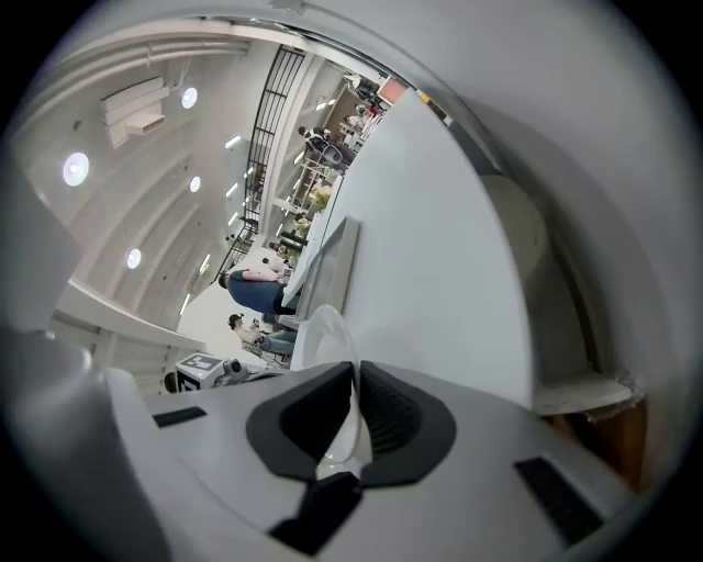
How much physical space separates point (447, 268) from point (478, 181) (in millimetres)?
91

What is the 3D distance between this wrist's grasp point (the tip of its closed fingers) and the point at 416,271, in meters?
0.11

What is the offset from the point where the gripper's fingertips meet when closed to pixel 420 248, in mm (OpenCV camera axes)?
(77, -83, 60)

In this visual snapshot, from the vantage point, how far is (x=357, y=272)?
274 mm

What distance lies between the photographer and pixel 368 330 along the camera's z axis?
19.2 centimetres

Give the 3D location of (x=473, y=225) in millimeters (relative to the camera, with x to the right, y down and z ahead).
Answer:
(99, -43, 116)

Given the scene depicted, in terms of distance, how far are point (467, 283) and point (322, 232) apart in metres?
0.71

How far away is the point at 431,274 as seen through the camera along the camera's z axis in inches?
5.60

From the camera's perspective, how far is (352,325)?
0.752ft

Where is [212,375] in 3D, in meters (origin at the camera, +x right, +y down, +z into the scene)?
(-0.205, 0.144, 0.174)

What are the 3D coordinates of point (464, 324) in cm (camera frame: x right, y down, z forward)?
(7.6, 3.3, 10.0)

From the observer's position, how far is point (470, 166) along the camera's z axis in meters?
0.13

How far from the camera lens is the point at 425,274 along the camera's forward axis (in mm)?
148

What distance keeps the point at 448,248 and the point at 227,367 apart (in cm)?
33.1

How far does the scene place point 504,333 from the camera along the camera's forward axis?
74 millimetres

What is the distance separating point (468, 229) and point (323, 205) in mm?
981

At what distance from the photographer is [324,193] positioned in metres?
0.93

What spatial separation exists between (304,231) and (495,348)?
124.4 centimetres

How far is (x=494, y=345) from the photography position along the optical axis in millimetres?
77

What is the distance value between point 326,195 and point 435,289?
0.97 meters
